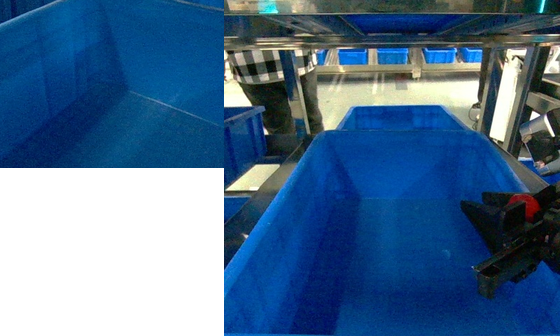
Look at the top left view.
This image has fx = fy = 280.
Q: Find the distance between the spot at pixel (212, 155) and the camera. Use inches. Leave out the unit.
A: 14.2
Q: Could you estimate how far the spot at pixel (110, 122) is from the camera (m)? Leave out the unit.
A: 0.411
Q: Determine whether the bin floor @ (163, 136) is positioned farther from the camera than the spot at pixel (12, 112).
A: Yes.
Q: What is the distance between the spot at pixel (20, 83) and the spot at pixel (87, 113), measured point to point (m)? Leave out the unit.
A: 0.127
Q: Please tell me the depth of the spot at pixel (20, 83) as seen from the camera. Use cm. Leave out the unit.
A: 33.4
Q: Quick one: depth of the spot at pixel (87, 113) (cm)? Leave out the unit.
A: 42.6
